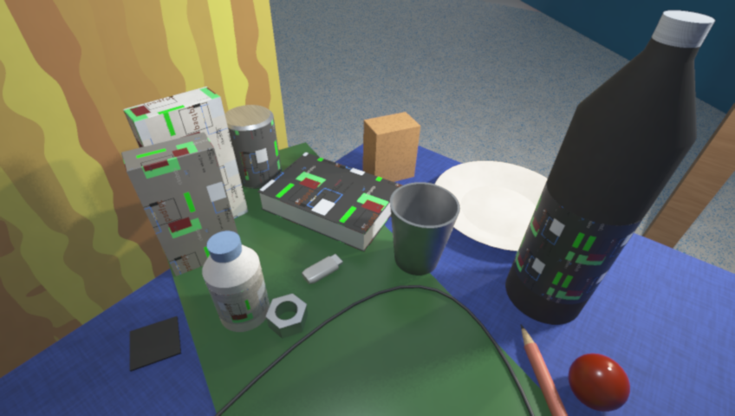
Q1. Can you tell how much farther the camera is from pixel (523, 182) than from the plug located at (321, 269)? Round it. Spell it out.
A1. fourteen centimetres

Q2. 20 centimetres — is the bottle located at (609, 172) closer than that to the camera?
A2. no

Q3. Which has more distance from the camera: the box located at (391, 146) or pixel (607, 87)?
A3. the box located at (391, 146)

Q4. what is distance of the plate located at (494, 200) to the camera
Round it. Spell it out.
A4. fifty-nine centimetres

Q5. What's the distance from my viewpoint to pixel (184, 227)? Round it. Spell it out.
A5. forty-four centimetres

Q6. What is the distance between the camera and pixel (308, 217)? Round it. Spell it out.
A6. fifty-three centimetres

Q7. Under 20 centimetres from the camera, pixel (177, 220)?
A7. no

